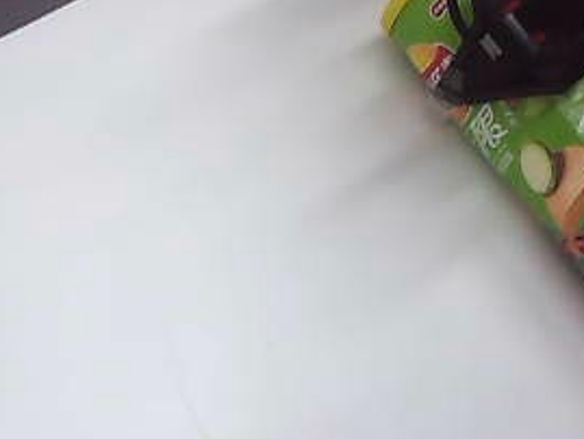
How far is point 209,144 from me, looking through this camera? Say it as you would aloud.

forty-five centimetres

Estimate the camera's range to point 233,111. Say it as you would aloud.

forty-six centimetres

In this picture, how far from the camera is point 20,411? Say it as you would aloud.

thirty-eight centimetres

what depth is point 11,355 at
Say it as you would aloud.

thirty-nine centimetres

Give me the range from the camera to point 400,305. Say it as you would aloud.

forty-four centimetres

